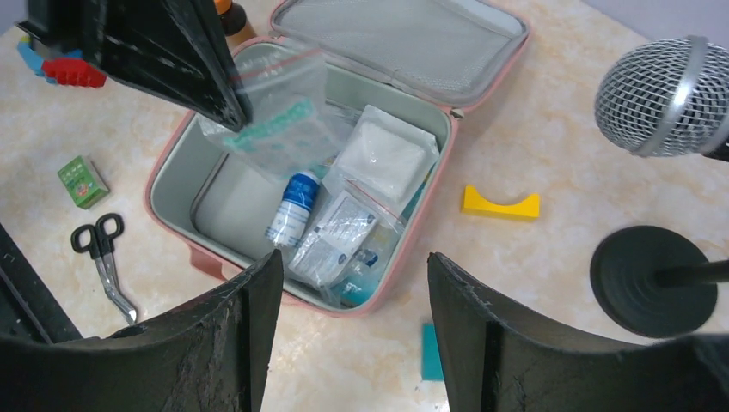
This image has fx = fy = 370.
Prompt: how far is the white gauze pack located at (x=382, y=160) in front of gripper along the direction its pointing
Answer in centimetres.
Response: Estimated 20.7 centimetres.

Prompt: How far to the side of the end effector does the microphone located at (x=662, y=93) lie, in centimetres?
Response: It comes to 12.4 centimetres to the right.

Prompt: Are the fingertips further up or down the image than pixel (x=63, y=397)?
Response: In the image, the fingertips appear further up.

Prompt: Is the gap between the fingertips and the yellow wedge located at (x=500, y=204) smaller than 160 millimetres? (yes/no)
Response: no

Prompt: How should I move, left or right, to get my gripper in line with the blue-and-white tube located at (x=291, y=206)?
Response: That's left.

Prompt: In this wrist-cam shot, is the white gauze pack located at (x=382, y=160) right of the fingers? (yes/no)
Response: yes

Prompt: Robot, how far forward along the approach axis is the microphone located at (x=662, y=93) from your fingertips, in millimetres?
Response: About 50 millimetres, forward only.

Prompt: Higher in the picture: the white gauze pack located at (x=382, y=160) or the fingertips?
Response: In the picture, the white gauze pack located at (x=382, y=160) appears higher than the fingertips.

